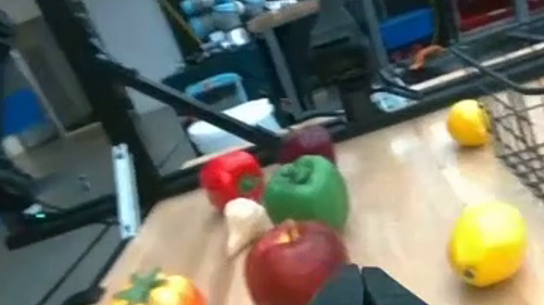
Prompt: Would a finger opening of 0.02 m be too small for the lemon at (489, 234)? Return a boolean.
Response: True

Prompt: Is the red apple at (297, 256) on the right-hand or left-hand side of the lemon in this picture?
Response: left

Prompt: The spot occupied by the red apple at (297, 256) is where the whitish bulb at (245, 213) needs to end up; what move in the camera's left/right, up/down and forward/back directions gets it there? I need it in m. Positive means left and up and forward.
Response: [-0.065, -0.024, -0.206]

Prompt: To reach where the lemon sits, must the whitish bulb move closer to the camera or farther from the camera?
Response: closer

